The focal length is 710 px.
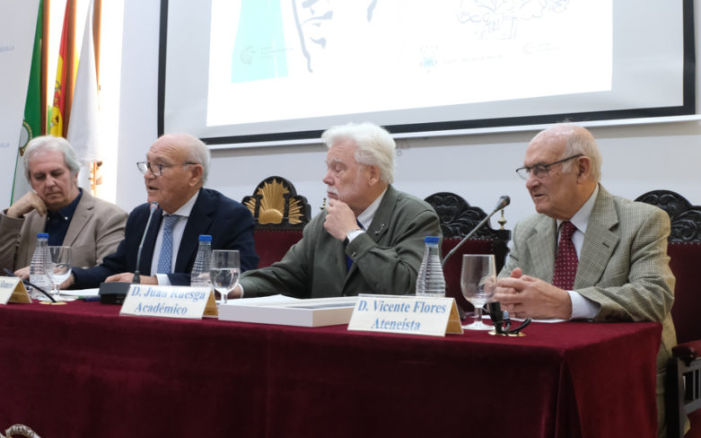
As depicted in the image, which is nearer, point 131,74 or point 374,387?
point 374,387

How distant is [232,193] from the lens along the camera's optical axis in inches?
138

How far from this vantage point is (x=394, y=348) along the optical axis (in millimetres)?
1108

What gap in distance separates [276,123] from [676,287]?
192 centimetres

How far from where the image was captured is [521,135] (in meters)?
2.83

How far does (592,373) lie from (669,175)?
67.4 inches

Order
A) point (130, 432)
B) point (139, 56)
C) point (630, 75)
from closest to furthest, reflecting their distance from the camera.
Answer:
point (130, 432), point (630, 75), point (139, 56)

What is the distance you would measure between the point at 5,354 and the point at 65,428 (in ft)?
0.73

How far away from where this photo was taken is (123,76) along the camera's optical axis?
3894 mm

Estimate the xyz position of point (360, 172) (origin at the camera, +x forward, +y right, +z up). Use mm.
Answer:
(2171, 30, 142)

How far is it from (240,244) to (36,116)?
2125 mm

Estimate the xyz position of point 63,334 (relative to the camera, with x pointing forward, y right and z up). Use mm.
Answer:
(1430, -583, -234)

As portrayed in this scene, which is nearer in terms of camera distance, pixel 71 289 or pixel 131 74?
pixel 71 289

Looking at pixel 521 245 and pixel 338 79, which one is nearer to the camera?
pixel 521 245

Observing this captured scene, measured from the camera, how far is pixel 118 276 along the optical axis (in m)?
2.09

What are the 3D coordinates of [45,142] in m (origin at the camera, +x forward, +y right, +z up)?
(2.87, -1.25, 0.31)

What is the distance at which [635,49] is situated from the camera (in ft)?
8.58

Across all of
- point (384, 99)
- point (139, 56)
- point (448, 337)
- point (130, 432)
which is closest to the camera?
point (448, 337)

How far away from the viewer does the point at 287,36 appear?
133 inches

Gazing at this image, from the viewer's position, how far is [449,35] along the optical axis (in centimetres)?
298

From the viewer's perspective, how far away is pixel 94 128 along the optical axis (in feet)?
12.4

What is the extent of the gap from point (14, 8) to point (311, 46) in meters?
2.13

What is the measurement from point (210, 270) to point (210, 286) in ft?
0.23
